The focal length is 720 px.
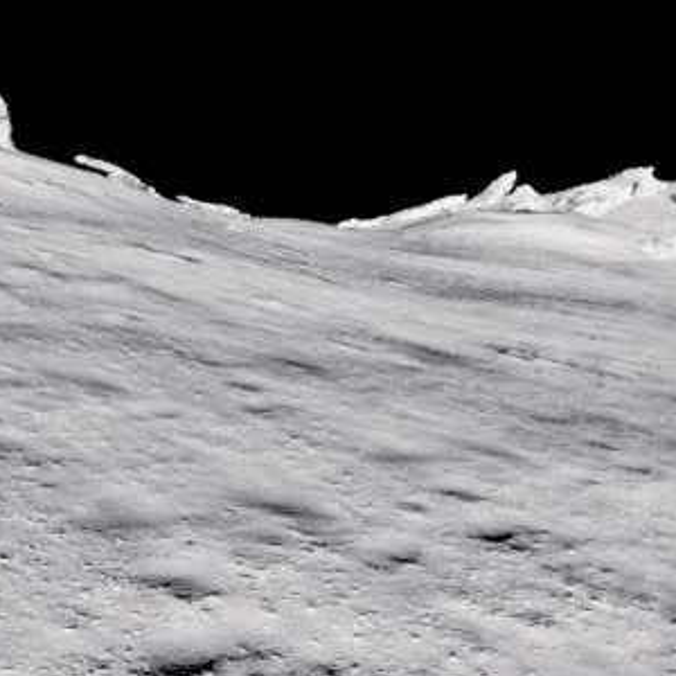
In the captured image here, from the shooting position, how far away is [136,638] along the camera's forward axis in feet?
16.4

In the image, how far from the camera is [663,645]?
19.9ft

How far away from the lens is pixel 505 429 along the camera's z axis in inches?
460

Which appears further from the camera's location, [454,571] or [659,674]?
[454,571]

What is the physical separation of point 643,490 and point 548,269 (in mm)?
44944

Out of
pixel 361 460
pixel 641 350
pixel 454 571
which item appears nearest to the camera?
pixel 454 571

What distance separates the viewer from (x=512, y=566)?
7.09m

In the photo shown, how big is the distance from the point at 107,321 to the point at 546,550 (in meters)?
9.31

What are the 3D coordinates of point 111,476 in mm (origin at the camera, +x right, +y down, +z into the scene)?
(-2379, 1500, 7590)

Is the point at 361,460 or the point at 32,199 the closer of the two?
the point at 361,460

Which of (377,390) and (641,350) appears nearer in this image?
(377,390)

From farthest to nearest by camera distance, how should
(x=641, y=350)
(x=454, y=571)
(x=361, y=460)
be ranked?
(x=641, y=350)
(x=361, y=460)
(x=454, y=571)

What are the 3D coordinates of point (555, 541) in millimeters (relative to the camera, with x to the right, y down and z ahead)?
(2496, 2336, 7842)

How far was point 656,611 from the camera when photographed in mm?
6645

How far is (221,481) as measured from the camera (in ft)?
26.1

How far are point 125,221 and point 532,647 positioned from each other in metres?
24.0

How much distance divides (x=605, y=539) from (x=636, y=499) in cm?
177

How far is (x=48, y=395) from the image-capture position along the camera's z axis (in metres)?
9.58

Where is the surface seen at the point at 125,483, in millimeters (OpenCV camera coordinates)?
(-2213, 1552, 7487)

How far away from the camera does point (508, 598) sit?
6.45 meters

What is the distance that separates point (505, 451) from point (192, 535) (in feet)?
18.2

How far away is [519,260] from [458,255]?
666cm

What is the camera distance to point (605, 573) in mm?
7276
